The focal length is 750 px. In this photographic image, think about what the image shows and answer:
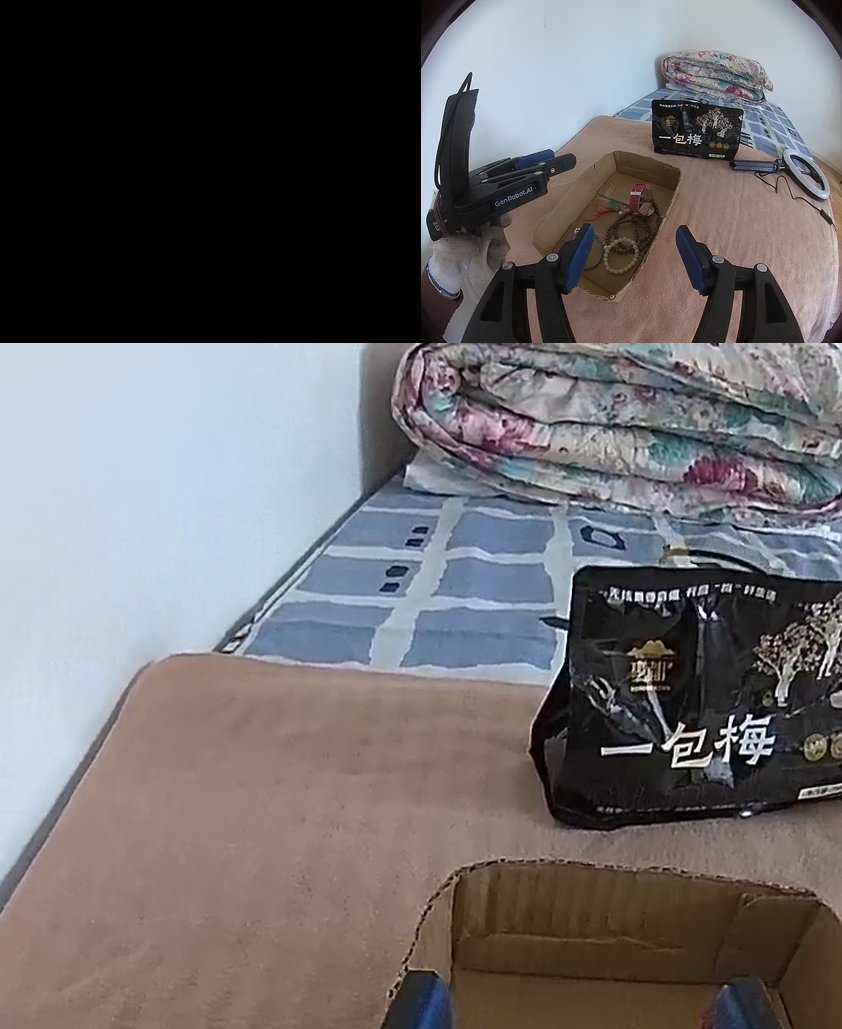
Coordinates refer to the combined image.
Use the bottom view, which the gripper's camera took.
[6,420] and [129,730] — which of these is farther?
[129,730]

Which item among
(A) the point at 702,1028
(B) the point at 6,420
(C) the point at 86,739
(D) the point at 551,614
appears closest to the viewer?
(A) the point at 702,1028

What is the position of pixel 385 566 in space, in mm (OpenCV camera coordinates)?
(-42, -134, 837)

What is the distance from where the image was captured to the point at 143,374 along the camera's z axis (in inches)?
18.66

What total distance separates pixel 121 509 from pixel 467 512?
626 mm

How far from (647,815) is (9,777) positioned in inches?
14.71

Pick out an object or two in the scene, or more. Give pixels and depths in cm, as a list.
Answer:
- black snack bag (727, 695): 39.3 cm
- folded floral quilt (636, 404): 100.8 cm

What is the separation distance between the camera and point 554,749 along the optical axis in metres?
0.402

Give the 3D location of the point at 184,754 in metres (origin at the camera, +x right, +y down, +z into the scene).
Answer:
(-0.154, 0.039, 0.462)

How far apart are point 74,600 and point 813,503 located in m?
1.030

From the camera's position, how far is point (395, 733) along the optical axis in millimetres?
488

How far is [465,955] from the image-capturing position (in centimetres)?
31.2

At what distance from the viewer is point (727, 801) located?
41.1cm

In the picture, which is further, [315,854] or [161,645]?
[161,645]

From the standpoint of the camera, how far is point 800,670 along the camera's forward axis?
1.280ft

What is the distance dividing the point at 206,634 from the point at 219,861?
0.316 meters

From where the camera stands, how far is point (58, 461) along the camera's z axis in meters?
0.399

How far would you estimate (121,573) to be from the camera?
497mm
